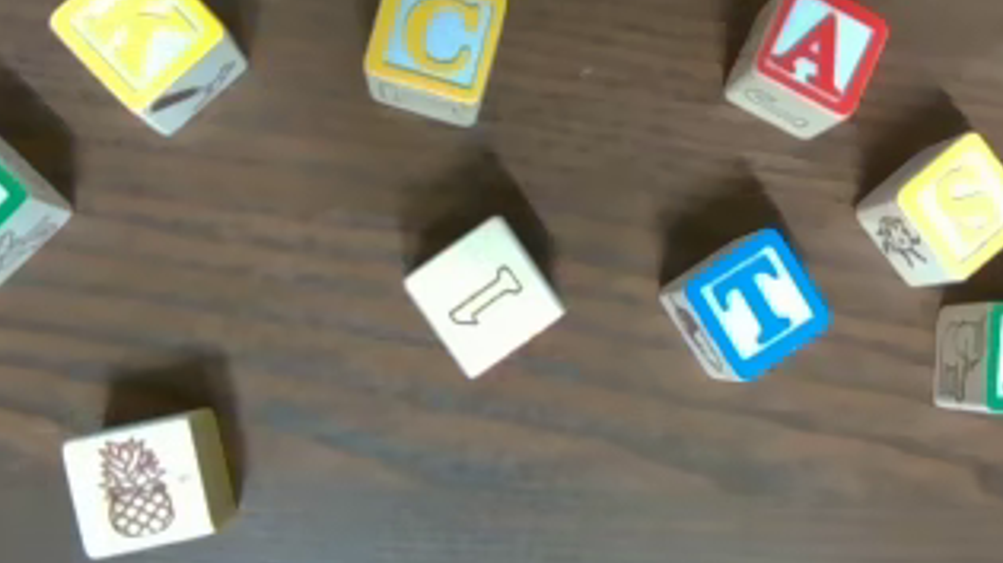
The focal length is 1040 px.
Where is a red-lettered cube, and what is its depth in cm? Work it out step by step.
Pixel: (810, 55)
Endpoints: (752, 32), (866, 89)
Size in the image = sqrt((866 - 752)^2 + (89 - 32)^2) = 127 px
True size ≈ 3.3 cm
Distance = focal length * true size / size in the image = 1040 * 3.3 / 127 = 27.0 cm
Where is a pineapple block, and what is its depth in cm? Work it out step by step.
Pixel: (151, 481)
Endpoints: (76, 501), (228, 467)
Size in the image = sqrt((228 - 76)^2 + (501 - 467)^2) = 156 px
True size ≈ 3.6 cm
Distance = focal length * true size / size in the image = 1040 * 3.6 / 156 = 24.0 cm
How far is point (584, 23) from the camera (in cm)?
29.1
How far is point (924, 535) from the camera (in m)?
0.309
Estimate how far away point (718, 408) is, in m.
0.299
